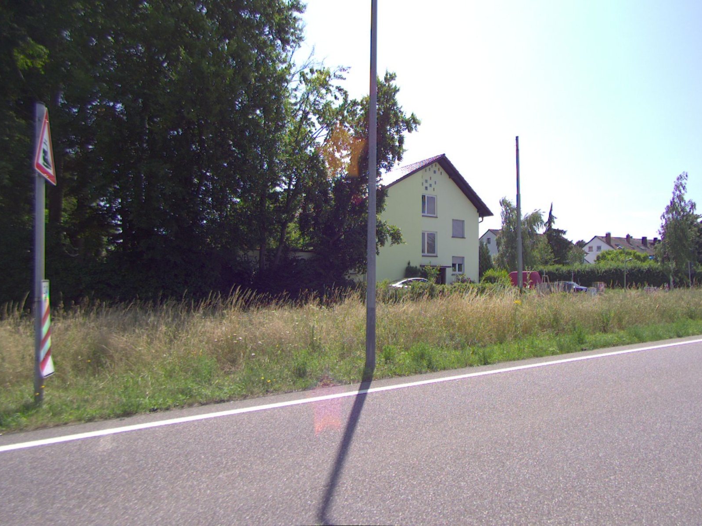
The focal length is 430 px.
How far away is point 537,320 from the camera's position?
35.7 ft

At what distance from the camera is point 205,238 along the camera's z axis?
16698 mm

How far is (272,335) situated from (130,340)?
2.24 meters

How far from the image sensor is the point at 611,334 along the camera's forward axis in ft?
31.6

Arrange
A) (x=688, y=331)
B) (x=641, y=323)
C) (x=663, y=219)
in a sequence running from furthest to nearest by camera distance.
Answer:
(x=663, y=219) → (x=641, y=323) → (x=688, y=331)

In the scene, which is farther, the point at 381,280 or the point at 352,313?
the point at 381,280

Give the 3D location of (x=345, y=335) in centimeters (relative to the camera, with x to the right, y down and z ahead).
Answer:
(-9, 123, 760)

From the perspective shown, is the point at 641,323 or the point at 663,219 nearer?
the point at 641,323

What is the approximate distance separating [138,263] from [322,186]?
889 centimetres

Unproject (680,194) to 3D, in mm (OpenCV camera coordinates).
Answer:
(33099, -6613, 43486)

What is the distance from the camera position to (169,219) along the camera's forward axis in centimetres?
1307

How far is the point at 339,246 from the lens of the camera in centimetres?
2108

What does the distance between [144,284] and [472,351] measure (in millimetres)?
13503

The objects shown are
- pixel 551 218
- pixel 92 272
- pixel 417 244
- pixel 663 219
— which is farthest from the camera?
pixel 551 218

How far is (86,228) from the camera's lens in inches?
714

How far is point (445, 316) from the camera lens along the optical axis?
31.0ft

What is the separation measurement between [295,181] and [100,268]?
27.1 feet

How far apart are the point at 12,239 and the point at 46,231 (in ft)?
3.26

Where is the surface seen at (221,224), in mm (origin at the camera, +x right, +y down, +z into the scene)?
(-5019, -1440, 16720)

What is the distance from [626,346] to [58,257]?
17.2 metres

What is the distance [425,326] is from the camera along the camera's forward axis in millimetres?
8819

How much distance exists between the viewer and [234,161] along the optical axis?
1321 cm

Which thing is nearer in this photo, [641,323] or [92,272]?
[641,323]
